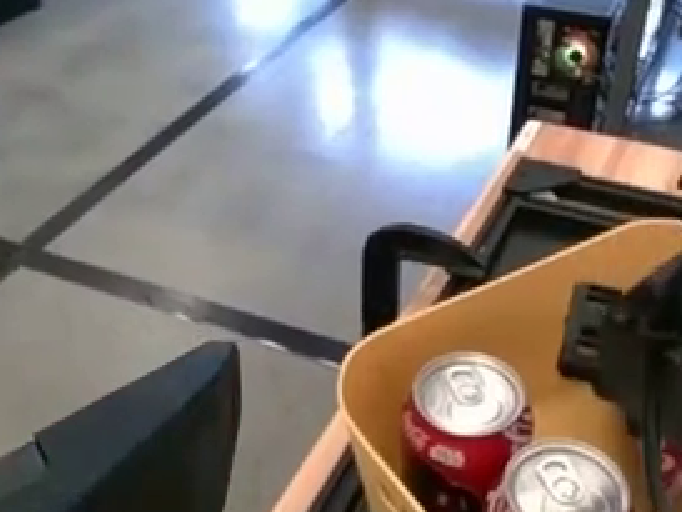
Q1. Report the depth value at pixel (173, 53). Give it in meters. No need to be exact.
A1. 2.8 m.

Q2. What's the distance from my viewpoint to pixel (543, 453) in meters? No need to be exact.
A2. 0.4 m.

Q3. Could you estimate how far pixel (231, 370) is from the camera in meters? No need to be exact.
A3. 0.1 m.

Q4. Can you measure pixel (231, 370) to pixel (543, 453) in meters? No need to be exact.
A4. 0.3 m.

